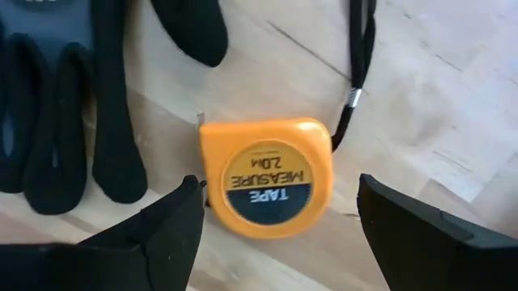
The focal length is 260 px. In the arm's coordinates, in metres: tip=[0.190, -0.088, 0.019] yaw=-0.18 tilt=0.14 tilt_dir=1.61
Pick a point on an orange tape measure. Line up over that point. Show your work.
Orange tape measure: at (267, 175)
Going straight down, the gripper lands at: (283, 177)
Gap right in the image: about -0.008 m
Gap up in the image: about 0.001 m
Image right, in the arm's axes = (cos(yaw), sin(yaw)) = (cos(-0.18), sin(-0.18)) = (0.984, -0.179)
Image up, in the arm's axes = (-sin(yaw), cos(yaw)) = (0.179, 0.984)
Move = gap right * image right + gap up * image up = -0.008 * (0.984, -0.179) + 0.001 * (0.179, 0.984) = (-0.008, 0.002) m
Goal = tip + move = (0.190, -0.088) + (-0.008, 0.002) = (0.182, -0.086) m
Distance to move = sqrt((-0.008)^2 + 0.002^2) = 0.008 m
Already lined up (within 0.02 m)? 0.008 < 0.02, so yes
